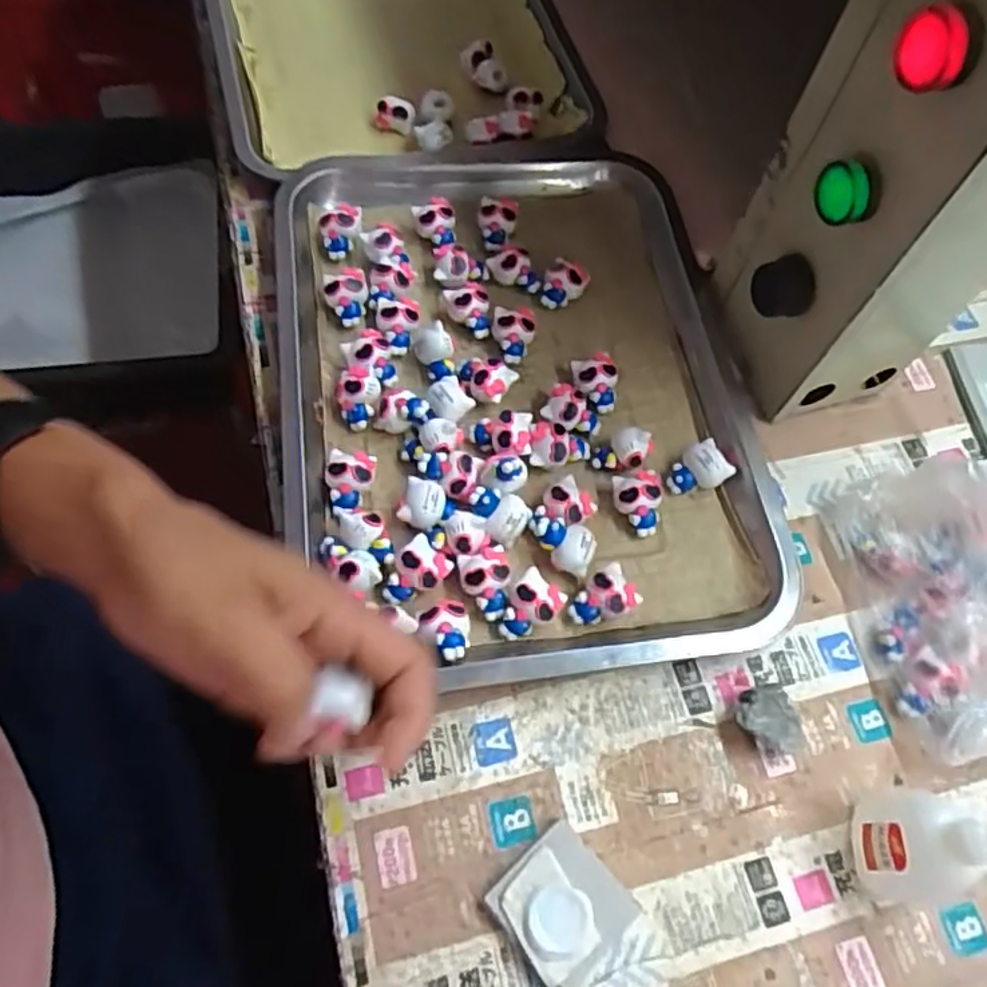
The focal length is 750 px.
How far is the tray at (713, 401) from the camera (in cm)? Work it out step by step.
Edges: (537, 161), (537, 679)
True size ≈ 31.4 cm
Size in the image = 679 − 161 = 518 px
Depth = focal length × true size ÷ size in the image = 750 × 31.4 ÷ 518 = 45.5 cm
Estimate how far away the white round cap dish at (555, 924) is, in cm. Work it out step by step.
Edges: (559, 884), (559, 957)
True size ≈ 3.1 cm
Size in the image = 957 − 884 = 73 px
Depth = focal length × true size ÷ size in the image = 750 × 3.1 ÷ 73 = 31.8 cm
